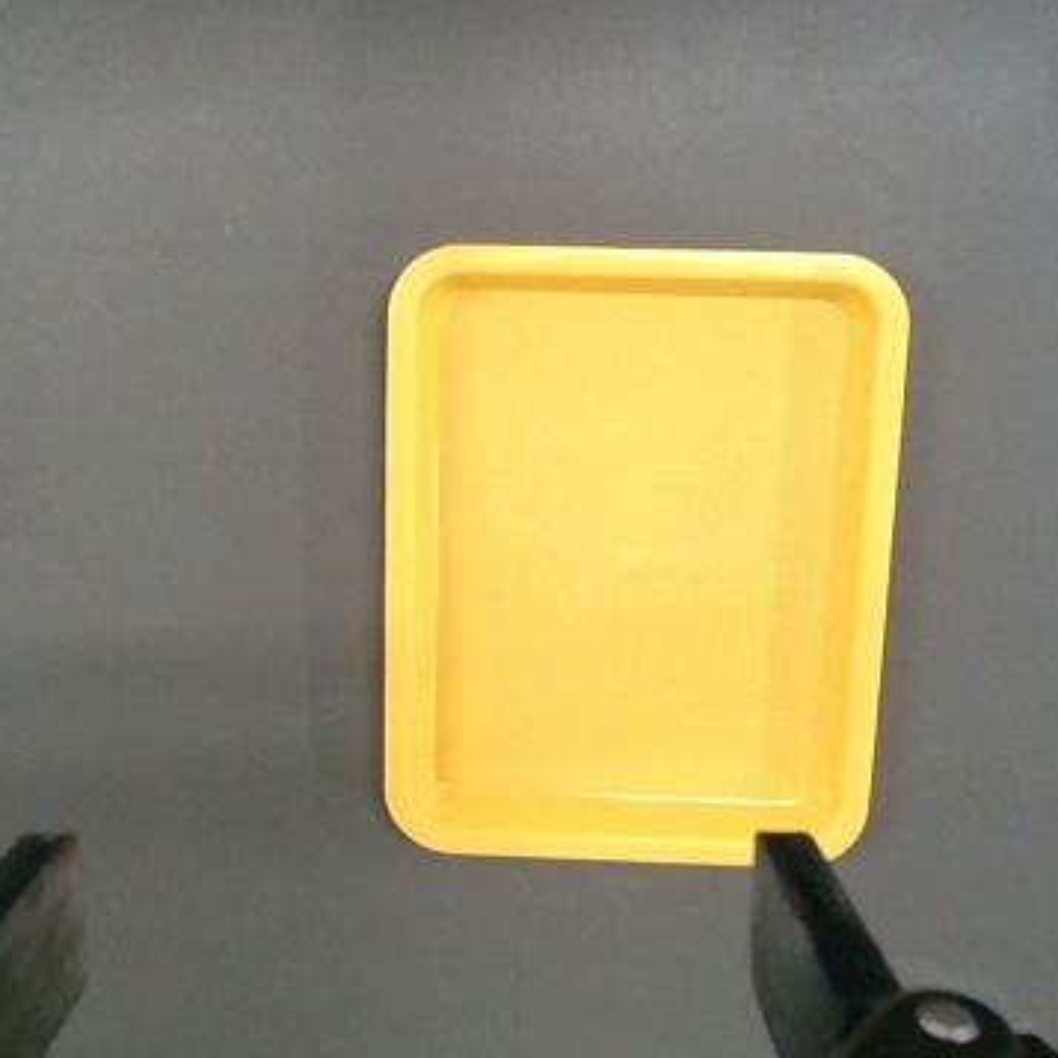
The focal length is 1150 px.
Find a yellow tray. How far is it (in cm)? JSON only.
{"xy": [644, 443], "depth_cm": 62.1}
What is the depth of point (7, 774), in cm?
68.2
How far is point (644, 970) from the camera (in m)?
0.676
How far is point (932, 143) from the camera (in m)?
0.589
